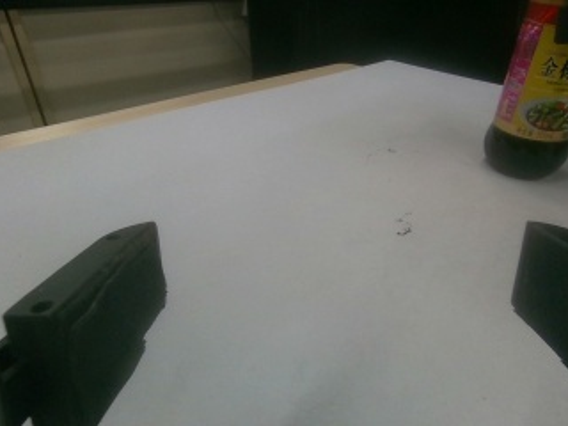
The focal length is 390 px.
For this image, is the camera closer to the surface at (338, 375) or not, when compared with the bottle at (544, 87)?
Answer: yes
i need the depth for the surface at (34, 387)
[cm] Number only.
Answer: 6.2
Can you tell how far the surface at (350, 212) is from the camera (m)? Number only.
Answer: 0.273
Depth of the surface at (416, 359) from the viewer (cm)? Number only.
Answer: 17.3
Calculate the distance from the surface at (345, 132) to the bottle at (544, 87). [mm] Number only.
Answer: 177
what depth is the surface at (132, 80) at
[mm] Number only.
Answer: 1490
